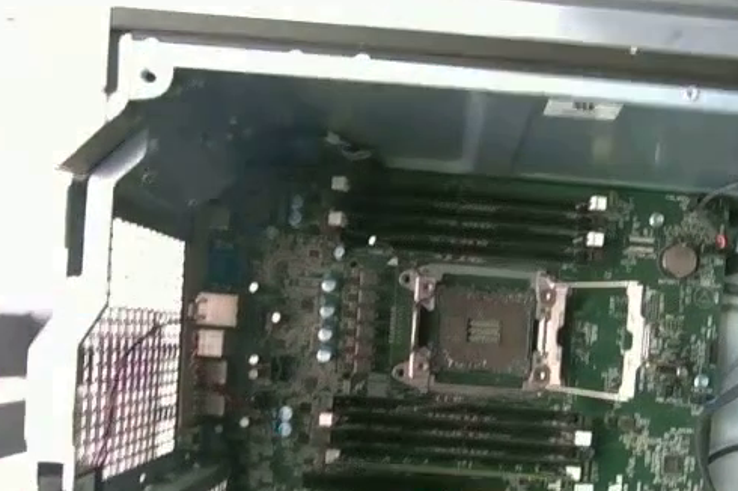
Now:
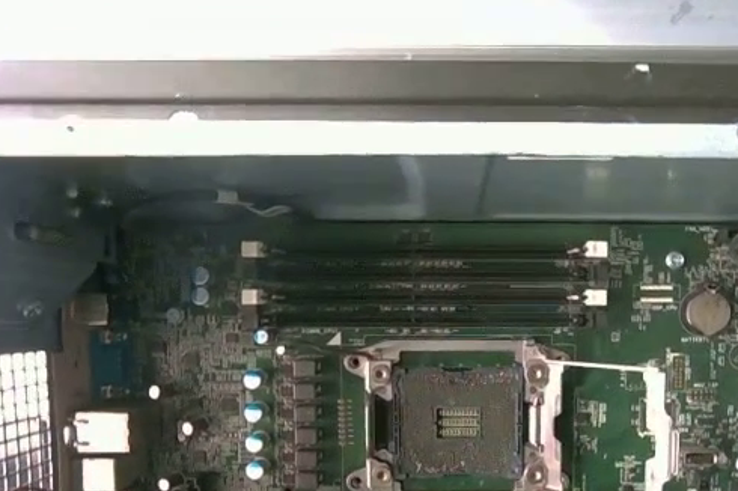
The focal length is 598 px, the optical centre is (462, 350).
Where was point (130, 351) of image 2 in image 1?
[234, 257]
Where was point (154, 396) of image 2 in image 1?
[252, 291]
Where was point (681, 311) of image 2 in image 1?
[659, 258]
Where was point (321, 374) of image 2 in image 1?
[381, 285]
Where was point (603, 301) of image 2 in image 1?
[600, 243]
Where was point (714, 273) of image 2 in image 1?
[686, 232]
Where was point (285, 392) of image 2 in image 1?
[351, 298]
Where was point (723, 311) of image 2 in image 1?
[691, 260]
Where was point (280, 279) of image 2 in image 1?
[356, 210]
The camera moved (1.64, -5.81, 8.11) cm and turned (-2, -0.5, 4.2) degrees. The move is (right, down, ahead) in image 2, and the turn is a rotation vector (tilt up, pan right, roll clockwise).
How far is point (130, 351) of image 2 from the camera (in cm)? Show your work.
Match in image 1: (234, 257)
Lens distortion: small
Corrected for the turn = (234, 257) rotated by (2, 0.5, -4.2) degrees = (232, 253)
Parallax in x = 232 − 130 = 102 px
Pixels from centre = 232 − 462 = -230 px
Depth = (focal length × move right − pixels from centre × move ahead) ÷ parallax = (598 × 1.64 − (-230) × 8.11) ÷ 102 = (980.72 − (-1865.3)) ÷ 102 = 2846.02 ÷ 102 = 27.9 cm
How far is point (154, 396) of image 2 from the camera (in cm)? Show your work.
Match in image 1: (252, 291)
Lens distortion: small
Corrected for the turn = (252, 291) rotated by (2, 0.5, -4.2) degrees = (253, 285)
Parallax in y = 285 − 396 = -111 px
Pixels from centre = 285 − 350 = -65 px
Depth = (focal length × move down − pixels from centre × move ahead) ÷ parallax = (598 × (-5.81) − (-65) × 8.11) ÷ (-111) = (-3474.38 − (-527.15)) ÷ (-111) = -2947.23 ÷ (-111) = 26.6 cm
